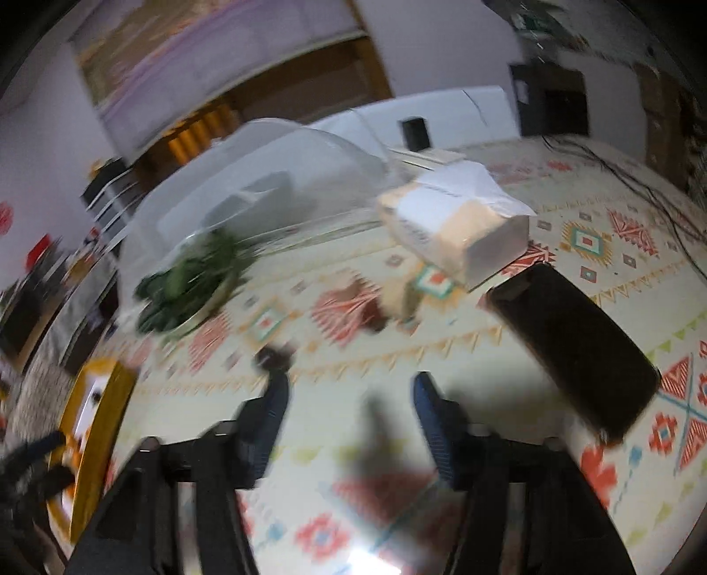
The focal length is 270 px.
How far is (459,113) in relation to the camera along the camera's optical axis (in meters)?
0.62

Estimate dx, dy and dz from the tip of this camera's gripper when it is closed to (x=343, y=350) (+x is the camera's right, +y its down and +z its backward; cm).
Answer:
(-0.6, 0.1, -10.0)

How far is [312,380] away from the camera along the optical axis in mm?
218

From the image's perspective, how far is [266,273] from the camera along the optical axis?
0.37 m

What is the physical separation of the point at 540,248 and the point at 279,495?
321 millimetres

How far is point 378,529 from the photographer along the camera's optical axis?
0.12m

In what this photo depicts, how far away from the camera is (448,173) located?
0.25 meters

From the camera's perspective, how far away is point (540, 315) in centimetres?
16.7

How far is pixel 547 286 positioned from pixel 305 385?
21.8 cm

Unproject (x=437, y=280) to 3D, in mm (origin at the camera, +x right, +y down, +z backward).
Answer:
(83, -23, -247)

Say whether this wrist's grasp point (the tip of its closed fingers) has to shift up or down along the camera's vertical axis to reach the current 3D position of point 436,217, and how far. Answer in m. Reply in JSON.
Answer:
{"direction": "up", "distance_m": 0.112}

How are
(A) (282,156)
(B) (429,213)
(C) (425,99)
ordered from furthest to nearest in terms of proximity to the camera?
1. (C) (425,99)
2. (A) (282,156)
3. (B) (429,213)

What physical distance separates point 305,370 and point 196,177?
0.47 meters

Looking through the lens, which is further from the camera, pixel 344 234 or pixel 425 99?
pixel 425 99

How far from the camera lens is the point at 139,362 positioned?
343mm

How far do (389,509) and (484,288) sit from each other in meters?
0.19

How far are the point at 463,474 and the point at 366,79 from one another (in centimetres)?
152.2

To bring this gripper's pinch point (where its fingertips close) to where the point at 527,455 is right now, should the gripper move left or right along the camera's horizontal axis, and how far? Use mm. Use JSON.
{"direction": "right", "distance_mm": 54}

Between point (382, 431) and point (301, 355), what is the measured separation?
0.11 meters

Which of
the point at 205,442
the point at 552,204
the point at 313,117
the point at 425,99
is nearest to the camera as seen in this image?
the point at 205,442

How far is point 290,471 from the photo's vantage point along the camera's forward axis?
6.54 inches

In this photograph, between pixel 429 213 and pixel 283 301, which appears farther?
pixel 283 301

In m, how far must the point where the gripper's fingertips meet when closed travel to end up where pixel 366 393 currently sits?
0.07

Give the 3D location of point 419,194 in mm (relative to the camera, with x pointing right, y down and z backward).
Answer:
(69, -110, -248)

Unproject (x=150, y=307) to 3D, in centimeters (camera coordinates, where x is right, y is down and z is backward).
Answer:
(-29.3, 0.2, -32.1)

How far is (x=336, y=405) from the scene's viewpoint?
19.4 cm
